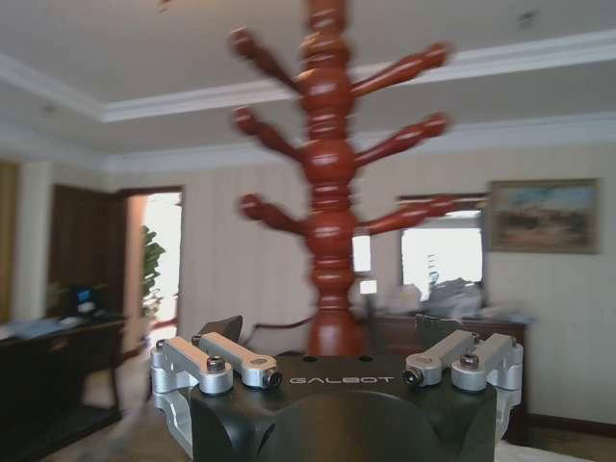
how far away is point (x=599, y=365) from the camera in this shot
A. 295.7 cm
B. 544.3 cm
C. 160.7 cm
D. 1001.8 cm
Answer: A.
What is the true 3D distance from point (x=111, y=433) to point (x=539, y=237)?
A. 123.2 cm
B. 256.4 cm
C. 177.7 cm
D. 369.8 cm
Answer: D.
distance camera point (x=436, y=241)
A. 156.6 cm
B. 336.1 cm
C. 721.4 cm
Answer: B.
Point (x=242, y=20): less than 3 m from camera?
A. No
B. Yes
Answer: B.
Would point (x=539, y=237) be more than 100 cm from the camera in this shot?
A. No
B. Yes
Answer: B.
